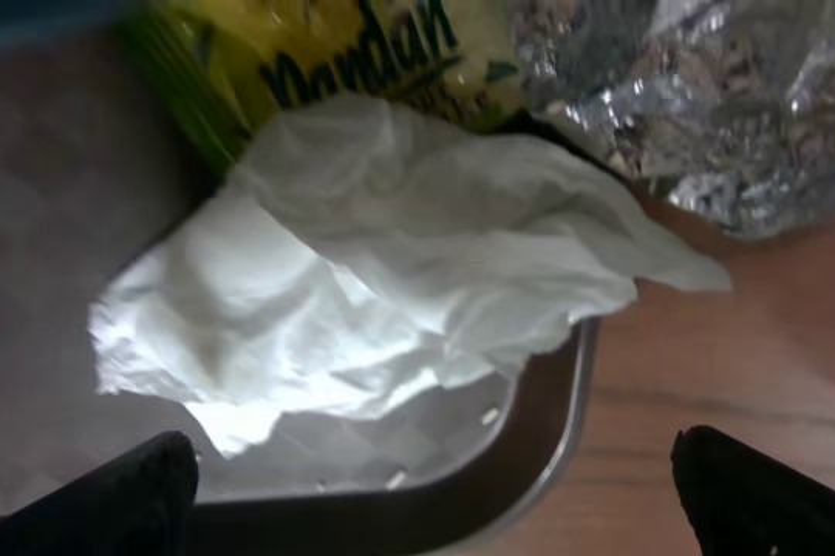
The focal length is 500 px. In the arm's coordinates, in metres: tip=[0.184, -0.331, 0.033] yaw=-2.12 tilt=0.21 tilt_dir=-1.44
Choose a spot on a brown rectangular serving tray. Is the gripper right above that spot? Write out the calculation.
Brown rectangular serving tray: at (557, 448)
Going straight down, the gripper lands at: (415, 389)
Gap right in the picture ≈ 0.041 m
Gap up in the picture ≈ -0.028 m
Picture right, in the arm's axes = (cos(yaw), sin(yaw)) = (cos(-2.12), sin(-2.12)) = (-0.522, -0.853)
Picture up, in the arm's axes = (-sin(yaw), cos(yaw)) = (0.853, -0.522)
Move = gap right * picture right + gap up * picture up = 0.041 * (-0.522, -0.853) + (-0.028) * (0.853, -0.522) = (-0.045, -0.020) m
Target = tip + move = (0.184, -0.331) + (-0.045, -0.020) = (0.139, -0.351) m
Length of the move = sqrt((-0.045)^2 + (-0.020)^2) = 0.049 m
Lined up (within 0.02 m)? 0.049 >= 0.02, so no
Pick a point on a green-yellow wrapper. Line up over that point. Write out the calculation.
Green-yellow wrapper: at (340, 54)
Going straight down, the gripper lands at: (415, 389)
Gap right in the picture ≈ -0.015 m
Gap up in the picture ≈ 0.072 m
Picture right, in the arm's axes = (cos(yaw), sin(yaw)) = (cos(-2.12), sin(-2.12)) = (-0.522, -0.853)
Picture up, in the arm's axes = (-sin(yaw), cos(yaw)) = (0.853, -0.522)
Move = gap right * picture right + gap up * picture up = -0.015 * (-0.522, -0.853) + 0.072 * (0.853, -0.522) = (0.069, -0.025) m
Target = tip + move = (0.184, -0.331) + (0.069, -0.025) = (0.253, -0.356) m
Length of the move = sqrt(0.069^2 + (-0.025)^2) = 0.073 m
Already lined up (within 0.02 m)? 0.073 >= 0.02, so no
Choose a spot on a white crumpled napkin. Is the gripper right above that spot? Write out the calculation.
White crumpled napkin: at (387, 294)
Going straight down, the gripper lands at: (415, 389)
Gap right in the picture ≈ -0.007 m
Gap up in the picture ≈ 0.027 m
Picture right, in the arm's axes = (cos(yaw), sin(yaw)) = (cos(-2.12), sin(-2.12)) = (-0.522, -0.853)
Picture up, in the arm's axes = (-sin(yaw), cos(yaw)) = (0.853, -0.522)
Move = gap right * picture right + gap up * picture up = -0.007 * (-0.522, -0.853) + 0.027 * (0.853, -0.522) = (0.027, -0.008) m
Target = tip + move = (0.184, -0.331) + (0.027, -0.008) = (0.211, -0.339) m
Length of the move = sqrt(0.027^2 + (-0.008)^2) = 0.028 m
Lined up (within 0.02 m)? 0.028 >= 0.02, so no
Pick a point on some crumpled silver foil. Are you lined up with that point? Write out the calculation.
Crumpled silver foil: at (712, 93)
Going straight down, the gripper lands at: (415, 389)
Gap right in the picture ≈ 0.052 m
Gap up in the picture ≈ 0.066 m
Picture right, in the arm's axes = (cos(yaw), sin(yaw)) = (cos(-2.12), sin(-2.12)) = (-0.522, -0.853)
Picture up, in the arm's axes = (-sin(yaw), cos(yaw)) = (0.853, -0.522)
Move = gap right * picture right + gap up * picture up = 0.052 * (-0.522, -0.853) + 0.066 * (0.853, -0.522) = (0.029, -0.079) m
Target = tip + move = (0.184, -0.331) + (0.029, -0.079) = (0.213, -0.410) m
Length of the move = sqrt(0.029^2 + (-0.079)^2) = 0.084 m
Lined up (within 0.02 m)? 0.084 >= 0.02, so no
